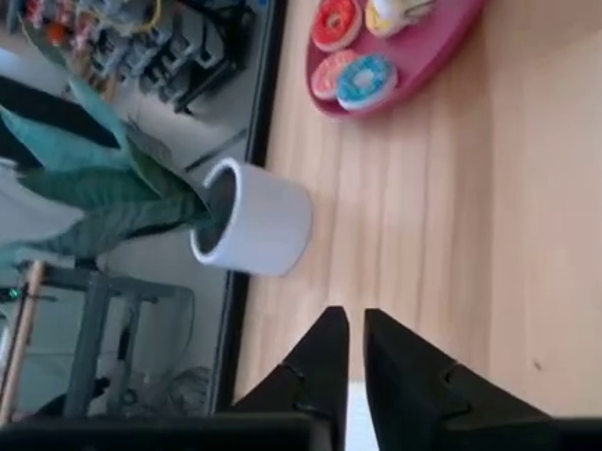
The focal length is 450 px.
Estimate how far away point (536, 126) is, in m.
0.25
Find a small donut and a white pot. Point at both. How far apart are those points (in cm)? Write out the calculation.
Small donut: at (325, 77), depth ≈ 38.6 cm
White pot: at (262, 242), depth ≈ 38.0 cm
Offset in the image plane ≈ 15.2 cm
Depth offset = 38.6 - 38.0 = 0.6 cm
Distance = sqrt(offset in the image plane^2 + depth offset^2) = sqrt(15.2^2 + 0.6^2) = 15.2 cm
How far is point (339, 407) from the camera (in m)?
0.07
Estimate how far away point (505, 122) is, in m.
0.27
